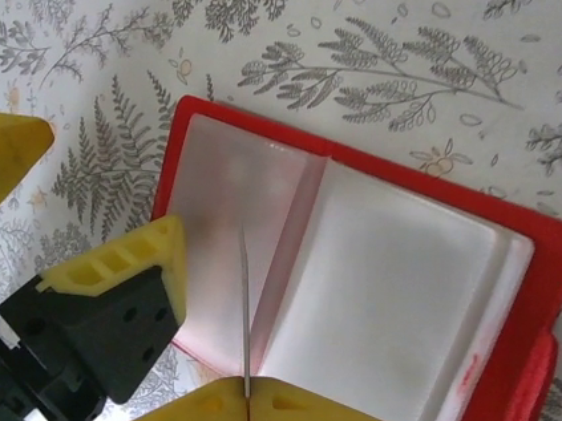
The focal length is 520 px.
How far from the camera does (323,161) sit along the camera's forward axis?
18.7cm

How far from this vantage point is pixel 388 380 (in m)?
0.175

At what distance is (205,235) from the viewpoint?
0.217 metres

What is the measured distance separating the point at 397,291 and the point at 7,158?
18.8cm

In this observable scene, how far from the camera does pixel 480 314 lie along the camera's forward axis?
15.7cm

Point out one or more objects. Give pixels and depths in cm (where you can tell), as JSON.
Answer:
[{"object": "credit card", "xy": [246, 307]}, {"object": "red card holder", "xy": [537, 287], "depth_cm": 14.9}]

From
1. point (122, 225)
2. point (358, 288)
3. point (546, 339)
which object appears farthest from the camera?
point (122, 225)

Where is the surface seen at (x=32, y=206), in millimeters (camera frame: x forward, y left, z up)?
(329, 163, 3)

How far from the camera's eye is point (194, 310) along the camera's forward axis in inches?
8.81

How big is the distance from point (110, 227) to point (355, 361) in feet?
0.515

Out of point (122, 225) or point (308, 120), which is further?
point (122, 225)

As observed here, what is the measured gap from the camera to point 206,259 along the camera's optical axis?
0.714 ft

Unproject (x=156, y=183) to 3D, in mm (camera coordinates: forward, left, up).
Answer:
(254, 62, 13)

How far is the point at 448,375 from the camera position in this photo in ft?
0.536

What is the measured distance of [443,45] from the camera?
16.8cm

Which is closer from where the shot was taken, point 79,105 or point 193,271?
point 193,271

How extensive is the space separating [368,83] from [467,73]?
0.034 metres

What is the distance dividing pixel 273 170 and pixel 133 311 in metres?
0.071
